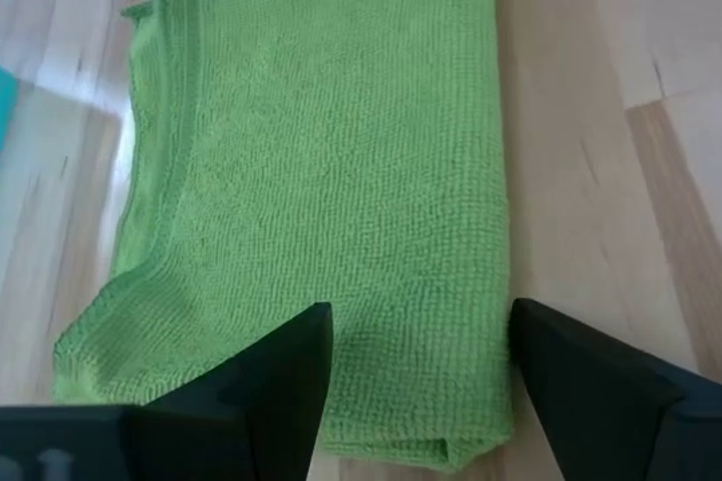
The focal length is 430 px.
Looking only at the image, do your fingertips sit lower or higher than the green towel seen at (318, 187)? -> lower
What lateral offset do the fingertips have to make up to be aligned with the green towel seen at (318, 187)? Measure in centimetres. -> left 3.0cm
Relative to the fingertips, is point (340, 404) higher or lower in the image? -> lower
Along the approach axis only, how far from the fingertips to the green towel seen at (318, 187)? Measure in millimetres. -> 41mm
